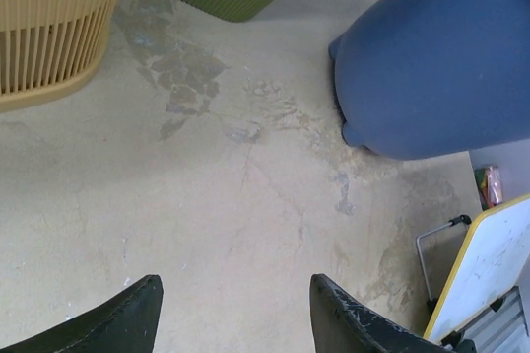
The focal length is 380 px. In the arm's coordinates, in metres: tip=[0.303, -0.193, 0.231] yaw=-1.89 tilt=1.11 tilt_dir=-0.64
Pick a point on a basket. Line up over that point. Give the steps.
Basket: at (22, 41)
Spot straight below the gripper: (107, 284)
Gap right in the image ≈ -0.081 m
Gap up in the image ≈ 0.147 m
Image right, in the arm's axes = (cos(yaw), sin(yaw)) = (cos(-1.89), sin(-1.89)) = (-0.314, -0.949)
Image up, in the arm's axes = (-sin(yaw), cos(yaw)) = (0.949, -0.314)
Move = gap right · image right + gap up · image up = -0.081 · (-0.314, -0.949) + 0.147 · (0.949, -0.314) = (0.165, 0.031) m
New position = tip + move = (0.303, -0.193) + (0.165, 0.031) = (0.468, -0.162) m
Distance to move = √(0.165² + 0.031²) = 0.168 m
Lined up to begin with (within 0.02 m)? 0.168 ≥ 0.02, so no
